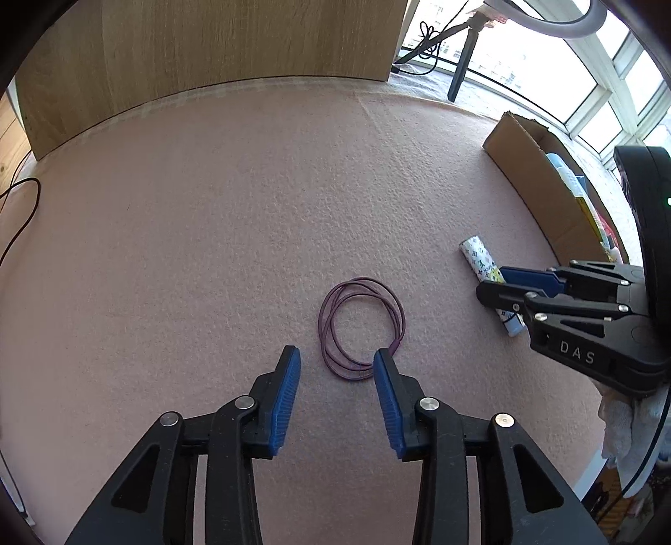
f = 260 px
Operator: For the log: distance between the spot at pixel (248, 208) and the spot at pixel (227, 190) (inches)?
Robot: 0.9 inches
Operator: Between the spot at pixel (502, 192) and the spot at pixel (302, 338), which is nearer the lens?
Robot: the spot at pixel (302, 338)
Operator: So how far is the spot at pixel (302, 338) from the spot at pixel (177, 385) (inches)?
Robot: 3.0 inches
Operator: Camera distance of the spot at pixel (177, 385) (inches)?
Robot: 4.4 inches
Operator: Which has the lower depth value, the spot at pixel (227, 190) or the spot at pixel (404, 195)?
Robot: the spot at pixel (227, 190)
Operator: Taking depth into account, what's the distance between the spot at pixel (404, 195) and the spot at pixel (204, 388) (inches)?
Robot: 7.5 inches
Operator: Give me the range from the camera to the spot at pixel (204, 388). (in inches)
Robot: 4.6 inches
